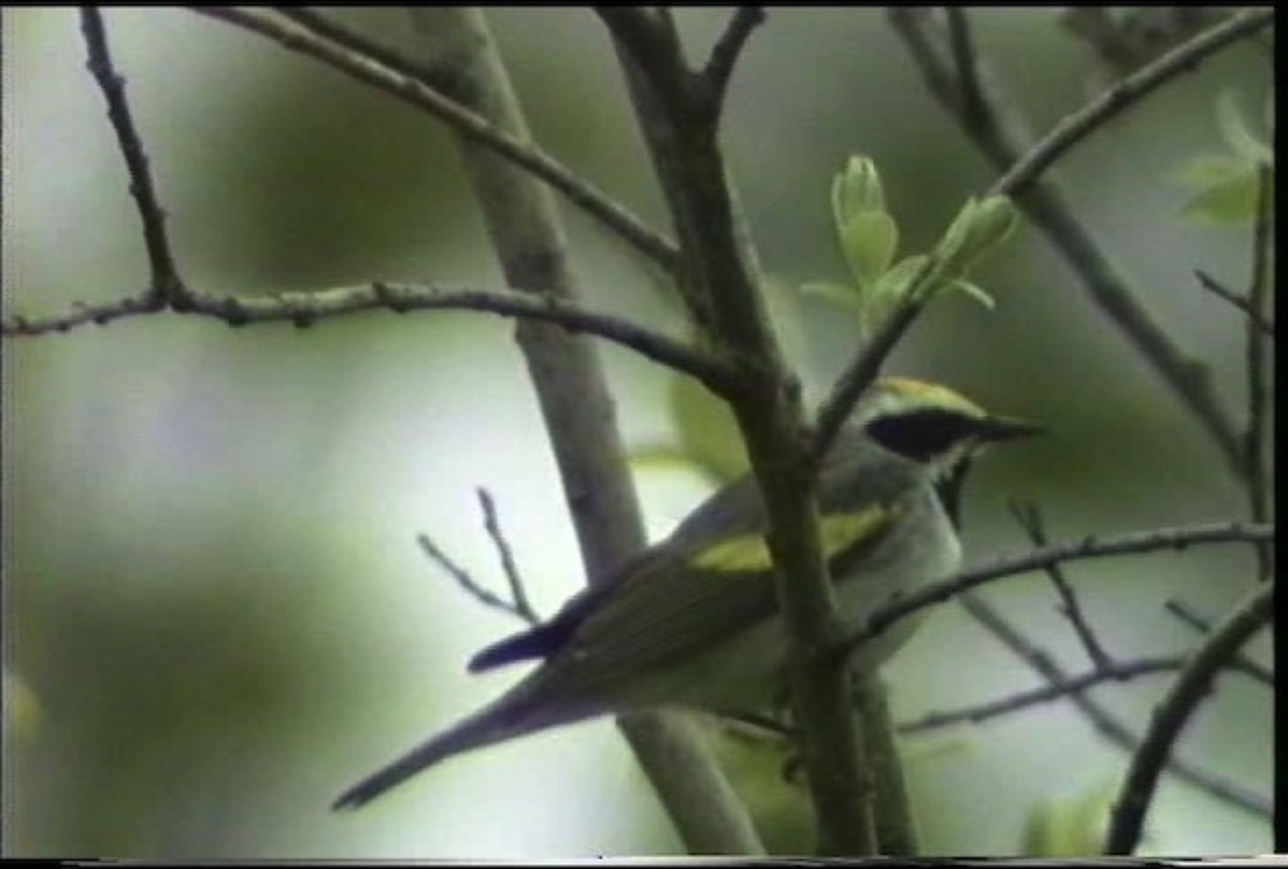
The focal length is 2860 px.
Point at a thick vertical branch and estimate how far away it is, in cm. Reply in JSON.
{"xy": [755, 405], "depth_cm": 41.7}
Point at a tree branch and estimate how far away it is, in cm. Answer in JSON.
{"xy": [572, 407], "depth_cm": 42.9}
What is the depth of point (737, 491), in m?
0.425
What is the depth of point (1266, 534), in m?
0.432
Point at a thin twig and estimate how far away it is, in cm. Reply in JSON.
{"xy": [1047, 560], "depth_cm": 42.2}
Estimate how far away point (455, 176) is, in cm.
43.4
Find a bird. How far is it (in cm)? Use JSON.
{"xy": [731, 588], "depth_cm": 42.9}
